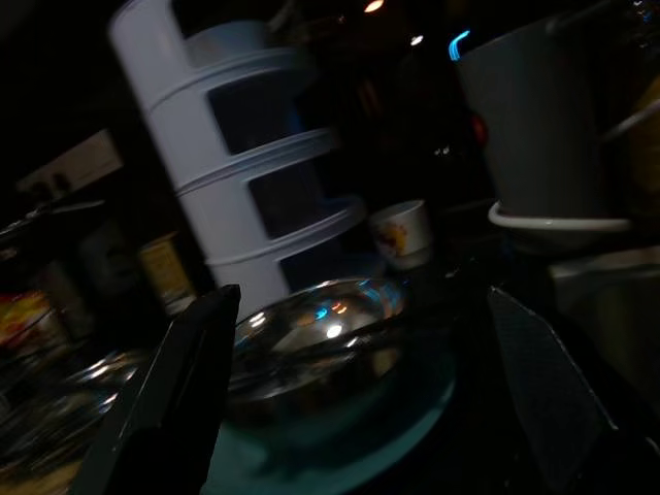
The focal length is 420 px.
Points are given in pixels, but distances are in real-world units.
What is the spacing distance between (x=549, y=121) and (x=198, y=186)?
0.397 meters

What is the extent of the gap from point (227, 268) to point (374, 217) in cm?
22.3

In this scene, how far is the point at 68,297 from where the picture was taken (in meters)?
0.707

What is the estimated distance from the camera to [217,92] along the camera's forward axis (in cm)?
48.1

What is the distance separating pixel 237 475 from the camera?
0.286m

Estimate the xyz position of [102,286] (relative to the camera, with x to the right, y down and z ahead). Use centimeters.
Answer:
(-40.0, 8.0, 72.9)

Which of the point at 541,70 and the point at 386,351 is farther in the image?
the point at 541,70

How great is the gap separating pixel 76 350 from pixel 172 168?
0.393 meters

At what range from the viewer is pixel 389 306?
0.309 m

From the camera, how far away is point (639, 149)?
0.460m

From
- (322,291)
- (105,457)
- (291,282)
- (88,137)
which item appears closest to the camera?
(105,457)

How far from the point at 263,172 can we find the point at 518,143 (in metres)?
0.282

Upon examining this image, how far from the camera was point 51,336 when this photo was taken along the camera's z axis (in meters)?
0.868

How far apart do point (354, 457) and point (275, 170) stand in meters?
0.323

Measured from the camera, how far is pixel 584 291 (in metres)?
0.435

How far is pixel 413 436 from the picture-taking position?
0.257m

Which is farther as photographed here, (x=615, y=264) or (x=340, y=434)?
(x=615, y=264)

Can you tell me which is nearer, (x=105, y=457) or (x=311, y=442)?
(x=105, y=457)

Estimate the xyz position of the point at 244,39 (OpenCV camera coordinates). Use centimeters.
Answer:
(-10.4, -24.1, 50.2)

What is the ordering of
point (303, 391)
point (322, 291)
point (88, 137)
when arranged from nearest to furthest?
point (303, 391) < point (322, 291) < point (88, 137)

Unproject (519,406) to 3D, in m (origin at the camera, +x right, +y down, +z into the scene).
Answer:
(0.041, 0.037, 0.092)

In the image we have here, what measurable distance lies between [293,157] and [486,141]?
222 millimetres

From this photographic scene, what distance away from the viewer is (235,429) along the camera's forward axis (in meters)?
0.268
